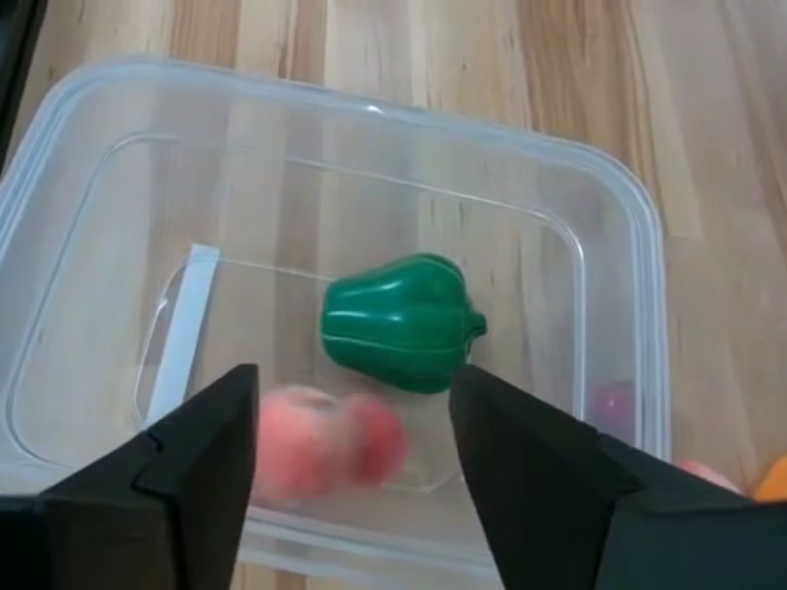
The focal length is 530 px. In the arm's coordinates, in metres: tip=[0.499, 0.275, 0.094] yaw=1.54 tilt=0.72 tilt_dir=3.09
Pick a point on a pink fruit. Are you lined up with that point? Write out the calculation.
Pink fruit: at (313, 448)
Spot straight below the gripper: (342, 437)
Error right in the picture ≈ -0.009 m
Error up in the picture ≈ -0.003 m
Picture right, in the arm's axes = (cos(yaw), sin(yaw)) = (cos(1.54), sin(1.54)) = (0.031, 1.000)
Picture up, in the arm's axes = (-sin(yaw), cos(yaw)) = (-1.000, 0.031)
Move = error right · picture right + error up · picture up = -0.009 · (0.031, 1.000) + (-0.003) · (-1.000, 0.031) = (0.003, -0.009) m
Target = tip + move = (0.499, 0.275) + (0.003, -0.009) = (0.502, 0.266) m
Length of the move = √(0.003² + (-0.009)²) = 0.009 m
Lined up (within 0.02 m)? 0.009 < 0.02, so yes
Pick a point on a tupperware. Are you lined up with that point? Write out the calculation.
Tupperware: at (18, 277)
Spot straight below the gripper: (342, 437)
Error right in the picture ≈ -0.087 m
Error up in the picture ≈ 0.033 m
Picture right, in the arm's axes = (cos(yaw), sin(yaw)) = (cos(1.54), sin(1.54)) = (0.031, 1.000)
Picture up, in the arm's axes = (-sin(yaw), cos(yaw)) = (-1.000, 0.031)
Move = error right · picture right + error up · picture up = -0.087 · (0.031, 1.000) + 0.033 · (-1.000, 0.031) = (-0.036, -0.086) m
Target = tip + move = (0.499, 0.275) + (-0.036, -0.086) = (0.463, 0.189) m
Length of the move = √((-0.036)² + (-0.086)²) = 0.093 m
Lined up (within 0.02 m)? 0.093 ≥ 0.02, so no
